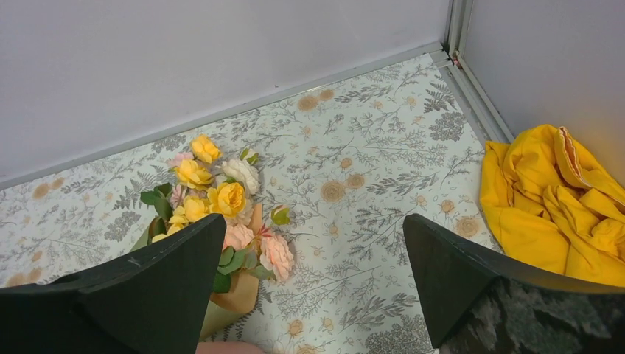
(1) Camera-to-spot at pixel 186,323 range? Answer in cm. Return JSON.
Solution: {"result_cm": 10.7}
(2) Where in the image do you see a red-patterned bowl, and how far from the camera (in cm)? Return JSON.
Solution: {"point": null, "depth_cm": null}
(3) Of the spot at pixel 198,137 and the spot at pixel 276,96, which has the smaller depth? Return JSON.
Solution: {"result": "spot at pixel 198,137"}
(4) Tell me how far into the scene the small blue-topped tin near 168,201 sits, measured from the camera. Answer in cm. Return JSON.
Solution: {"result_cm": null}
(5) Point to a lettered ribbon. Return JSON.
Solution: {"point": null}
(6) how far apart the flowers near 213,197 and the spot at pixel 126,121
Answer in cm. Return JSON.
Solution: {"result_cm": 34.7}
